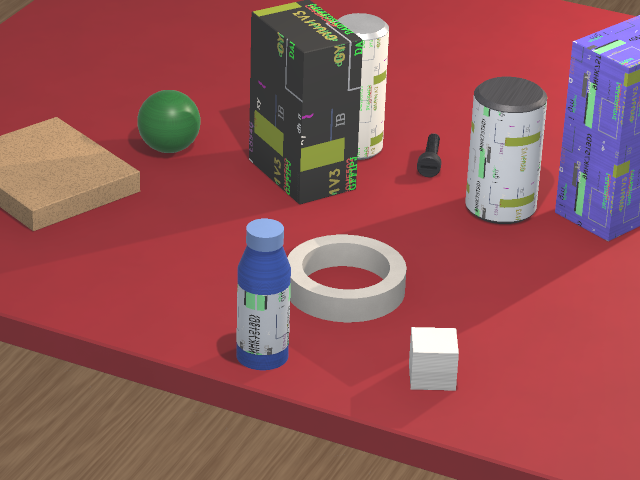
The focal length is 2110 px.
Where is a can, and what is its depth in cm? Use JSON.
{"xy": [505, 149], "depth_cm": 189.2}
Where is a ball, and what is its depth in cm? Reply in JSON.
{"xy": [168, 121], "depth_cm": 199.2}
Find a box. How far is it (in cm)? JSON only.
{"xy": [58, 174], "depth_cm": 194.3}
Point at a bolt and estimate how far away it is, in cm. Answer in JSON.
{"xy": [430, 158], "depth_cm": 199.4}
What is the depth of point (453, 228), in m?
1.927
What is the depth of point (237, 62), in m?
2.202
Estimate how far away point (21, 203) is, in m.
1.898
